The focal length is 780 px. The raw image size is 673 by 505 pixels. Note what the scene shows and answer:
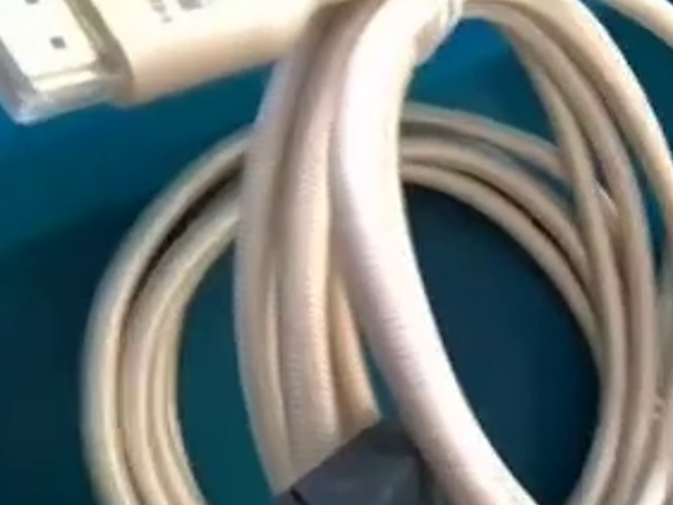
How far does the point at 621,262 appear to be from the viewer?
18.0 centimetres

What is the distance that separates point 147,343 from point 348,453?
3.69 inches

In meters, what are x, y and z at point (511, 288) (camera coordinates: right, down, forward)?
(0.047, 0.010, 0.203)

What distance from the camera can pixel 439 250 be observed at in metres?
0.201

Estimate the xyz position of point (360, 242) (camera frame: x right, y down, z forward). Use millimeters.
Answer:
(3, -1, 88)

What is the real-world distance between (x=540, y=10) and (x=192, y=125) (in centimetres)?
7.8

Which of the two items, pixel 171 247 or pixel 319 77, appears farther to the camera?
pixel 171 247

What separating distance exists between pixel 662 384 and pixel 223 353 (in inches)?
4.12

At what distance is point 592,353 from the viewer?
0.662ft

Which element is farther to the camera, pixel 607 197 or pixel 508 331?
pixel 508 331

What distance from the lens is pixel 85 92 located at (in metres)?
0.087

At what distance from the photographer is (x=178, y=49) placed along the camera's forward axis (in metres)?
0.089

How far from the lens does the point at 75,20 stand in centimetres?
8.7

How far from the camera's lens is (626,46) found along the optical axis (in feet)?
0.736

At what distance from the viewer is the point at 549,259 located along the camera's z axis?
7.84 inches

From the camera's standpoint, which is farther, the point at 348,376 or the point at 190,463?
the point at 190,463
